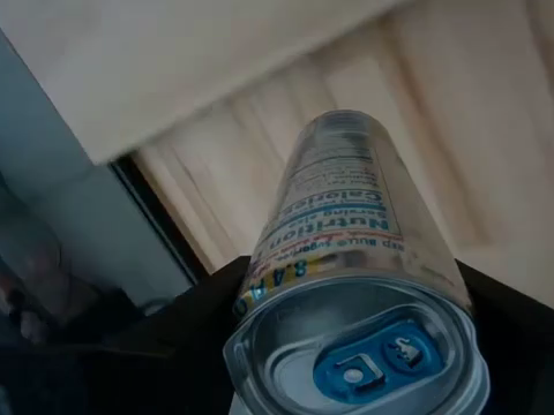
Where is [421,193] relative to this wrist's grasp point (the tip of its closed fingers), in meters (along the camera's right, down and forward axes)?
(0.097, -0.032, 0.182)

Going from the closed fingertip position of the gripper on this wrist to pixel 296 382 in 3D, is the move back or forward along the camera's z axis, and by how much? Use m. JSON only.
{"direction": "back", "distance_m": 0.033}

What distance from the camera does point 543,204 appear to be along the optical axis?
252mm

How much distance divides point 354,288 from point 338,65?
241mm

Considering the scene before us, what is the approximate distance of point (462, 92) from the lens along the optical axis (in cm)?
24.3

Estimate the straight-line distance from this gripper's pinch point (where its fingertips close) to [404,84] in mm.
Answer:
198

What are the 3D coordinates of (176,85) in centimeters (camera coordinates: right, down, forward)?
(-7.8, -9.4, 29.7)

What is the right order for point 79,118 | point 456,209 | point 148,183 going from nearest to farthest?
1. point 456,209
2. point 79,118
3. point 148,183

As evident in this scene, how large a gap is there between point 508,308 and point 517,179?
227 millimetres

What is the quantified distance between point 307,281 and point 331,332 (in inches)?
0.48

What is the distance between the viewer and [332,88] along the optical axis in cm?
28.4

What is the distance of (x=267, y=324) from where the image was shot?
0.239 ft

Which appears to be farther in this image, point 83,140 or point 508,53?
point 83,140

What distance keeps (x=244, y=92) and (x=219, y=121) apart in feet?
0.133

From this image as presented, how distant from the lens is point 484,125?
9.70 inches

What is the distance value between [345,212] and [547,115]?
22.5 centimetres

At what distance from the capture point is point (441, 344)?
0.220 ft

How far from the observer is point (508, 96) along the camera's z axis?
23.1cm

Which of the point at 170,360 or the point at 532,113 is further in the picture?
the point at 532,113

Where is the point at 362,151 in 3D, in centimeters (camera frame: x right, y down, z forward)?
(2.7, -1.8, 11.6)

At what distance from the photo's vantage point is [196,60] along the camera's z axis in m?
0.278

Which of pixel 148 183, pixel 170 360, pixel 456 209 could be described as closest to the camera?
pixel 170 360

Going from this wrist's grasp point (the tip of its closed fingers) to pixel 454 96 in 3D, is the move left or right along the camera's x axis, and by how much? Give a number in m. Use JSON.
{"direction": "right", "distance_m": 0.102}

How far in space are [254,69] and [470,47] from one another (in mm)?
142

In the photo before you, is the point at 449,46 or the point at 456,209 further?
the point at 456,209

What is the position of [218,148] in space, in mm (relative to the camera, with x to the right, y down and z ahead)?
(-55, -57, 364)

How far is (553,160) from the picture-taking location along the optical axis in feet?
0.776
